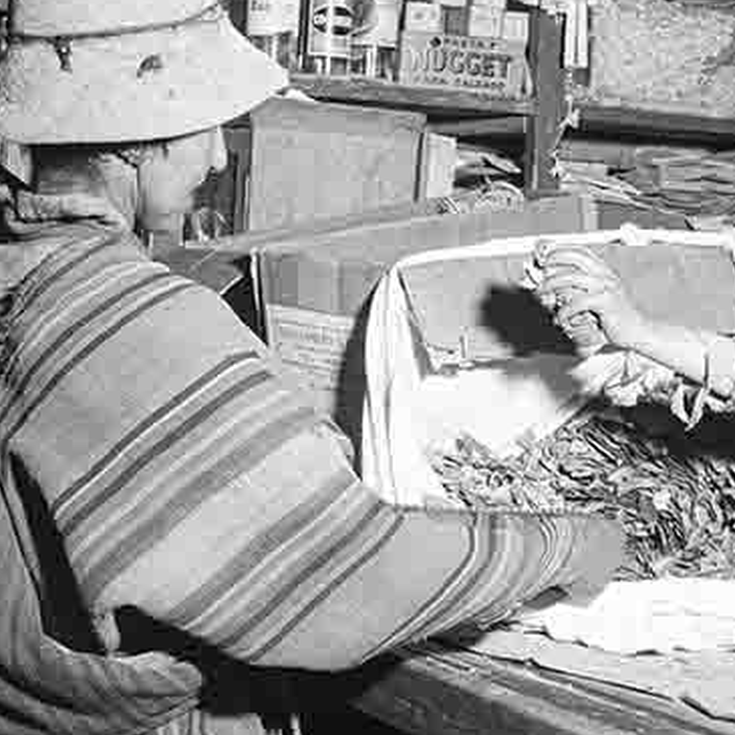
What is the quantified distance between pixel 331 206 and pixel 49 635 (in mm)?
2313

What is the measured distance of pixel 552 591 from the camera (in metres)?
2.08

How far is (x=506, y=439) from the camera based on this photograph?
241cm

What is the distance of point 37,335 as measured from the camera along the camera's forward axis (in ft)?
6.03

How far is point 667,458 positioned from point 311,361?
54 cm

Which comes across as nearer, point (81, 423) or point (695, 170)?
point (81, 423)

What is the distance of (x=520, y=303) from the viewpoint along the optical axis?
2448 mm

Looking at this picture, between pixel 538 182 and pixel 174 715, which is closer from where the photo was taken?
pixel 174 715

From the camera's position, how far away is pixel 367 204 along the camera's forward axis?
13.6ft

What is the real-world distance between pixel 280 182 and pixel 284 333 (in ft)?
4.68

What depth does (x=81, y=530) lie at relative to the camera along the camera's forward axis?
1.77 meters

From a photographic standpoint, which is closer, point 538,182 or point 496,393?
point 496,393

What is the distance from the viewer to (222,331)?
1.82m

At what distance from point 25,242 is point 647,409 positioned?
0.89 m

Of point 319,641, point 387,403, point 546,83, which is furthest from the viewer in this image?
point 546,83

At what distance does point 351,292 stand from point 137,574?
85cm

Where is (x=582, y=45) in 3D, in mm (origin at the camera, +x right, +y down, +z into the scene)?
(516, -772, 4241)

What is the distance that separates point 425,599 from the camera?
1810 mm

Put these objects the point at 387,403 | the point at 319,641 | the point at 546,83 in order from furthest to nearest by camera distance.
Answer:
1. the point at 546,83
2. the point at 387,403
3. the point at 319,641

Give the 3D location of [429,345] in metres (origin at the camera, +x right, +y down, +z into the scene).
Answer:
(0.08, -0.03, 2.38)

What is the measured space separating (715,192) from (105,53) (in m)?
2.98

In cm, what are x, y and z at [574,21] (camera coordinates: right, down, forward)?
(50, -83, 423)

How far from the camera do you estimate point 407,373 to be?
2.37m
